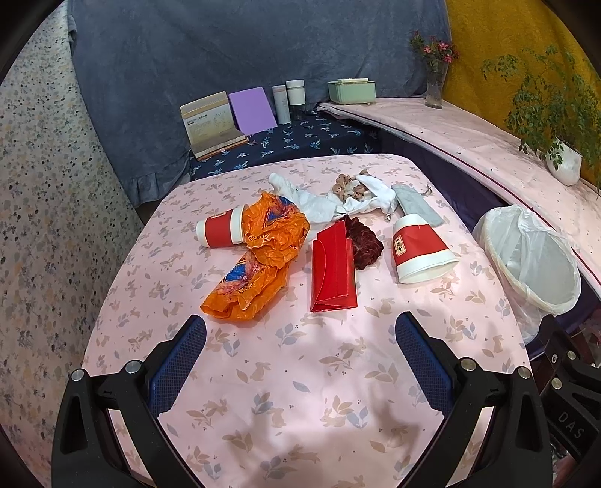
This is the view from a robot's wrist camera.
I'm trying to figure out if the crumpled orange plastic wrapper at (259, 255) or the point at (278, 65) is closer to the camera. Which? Closer: the crumpled orange plastic wrapper at (259, 255)
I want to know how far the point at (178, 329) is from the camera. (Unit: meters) It's roughly 0.271 m from the lens.
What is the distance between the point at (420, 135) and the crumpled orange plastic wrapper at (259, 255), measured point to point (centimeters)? They're about 58.2 cm apart.
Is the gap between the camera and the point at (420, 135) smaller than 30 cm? no
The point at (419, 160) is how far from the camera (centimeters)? It's about 73.4 cm away.
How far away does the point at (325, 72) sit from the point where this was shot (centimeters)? About 84.8 cm.
